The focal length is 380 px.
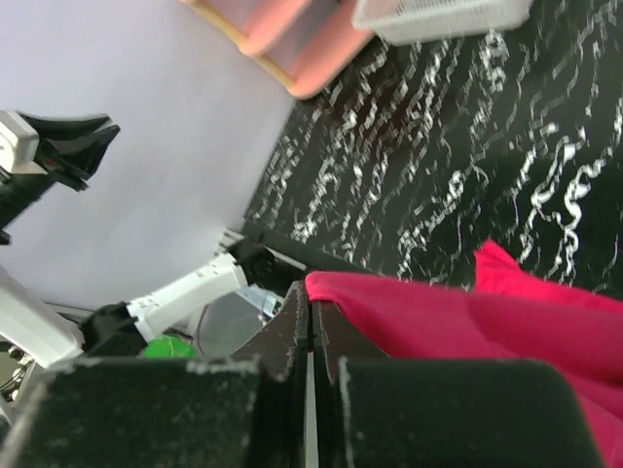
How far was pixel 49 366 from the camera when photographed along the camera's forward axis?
0.532m

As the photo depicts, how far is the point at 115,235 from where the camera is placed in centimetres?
85.0

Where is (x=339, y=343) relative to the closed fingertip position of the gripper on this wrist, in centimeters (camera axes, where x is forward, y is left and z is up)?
(-6.5, -0.7, -0.4)

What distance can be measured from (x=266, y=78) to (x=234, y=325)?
2.051ft

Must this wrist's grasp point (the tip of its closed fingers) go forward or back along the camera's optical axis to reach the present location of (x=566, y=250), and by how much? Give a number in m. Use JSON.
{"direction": "forward", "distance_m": 0.337}

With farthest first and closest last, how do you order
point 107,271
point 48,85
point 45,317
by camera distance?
point 107,271 → point 48,85 → point 45,317

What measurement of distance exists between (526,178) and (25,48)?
0.869 metres

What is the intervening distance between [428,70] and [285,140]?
39.3 centimetres

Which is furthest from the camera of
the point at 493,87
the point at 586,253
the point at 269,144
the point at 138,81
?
the point at 269,144

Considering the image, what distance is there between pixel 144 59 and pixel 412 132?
0.576 m

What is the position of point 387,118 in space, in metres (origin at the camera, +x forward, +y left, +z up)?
(0.770, -0.147, 0.242)

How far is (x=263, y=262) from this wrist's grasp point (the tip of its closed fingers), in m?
0.565

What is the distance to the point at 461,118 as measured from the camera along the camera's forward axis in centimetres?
65.4

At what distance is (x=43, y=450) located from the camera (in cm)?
3.0

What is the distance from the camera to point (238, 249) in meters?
0.712

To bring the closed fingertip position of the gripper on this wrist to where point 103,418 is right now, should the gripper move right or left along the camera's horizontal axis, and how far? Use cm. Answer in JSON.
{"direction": "left", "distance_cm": 1.6}

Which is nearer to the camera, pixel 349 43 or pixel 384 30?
pixel 384 30

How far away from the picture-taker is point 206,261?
3.327 ft

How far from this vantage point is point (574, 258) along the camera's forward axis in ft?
1.564

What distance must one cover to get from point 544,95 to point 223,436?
686 millimetres

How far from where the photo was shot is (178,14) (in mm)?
815

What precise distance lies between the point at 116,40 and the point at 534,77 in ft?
2.541

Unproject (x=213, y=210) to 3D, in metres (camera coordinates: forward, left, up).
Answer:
(0.987, 0.263, 0.073)

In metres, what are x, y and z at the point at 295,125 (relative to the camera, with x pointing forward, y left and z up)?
(0.976, 0.051, 0.289)

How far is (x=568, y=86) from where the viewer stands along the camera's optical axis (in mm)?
551

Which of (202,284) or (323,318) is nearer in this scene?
(323,318)
